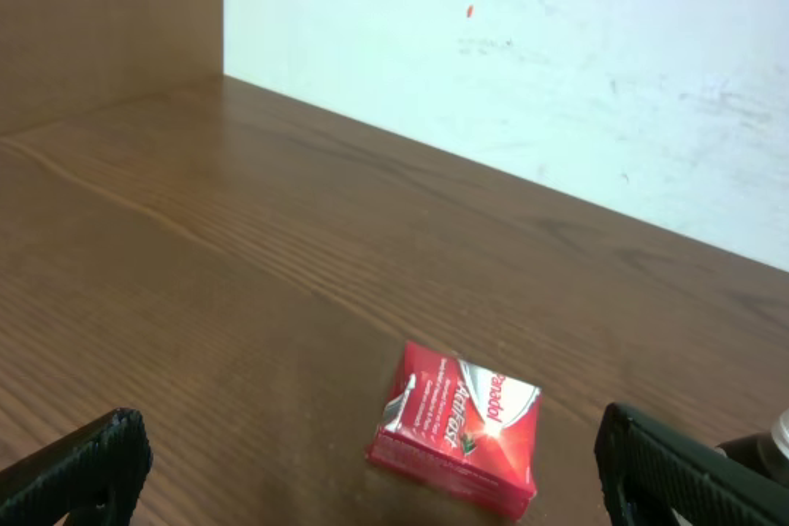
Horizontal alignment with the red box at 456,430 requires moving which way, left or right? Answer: right
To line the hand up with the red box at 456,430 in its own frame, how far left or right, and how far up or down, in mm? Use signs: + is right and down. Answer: (50, 115)
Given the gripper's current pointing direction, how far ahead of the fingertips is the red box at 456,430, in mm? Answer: 114
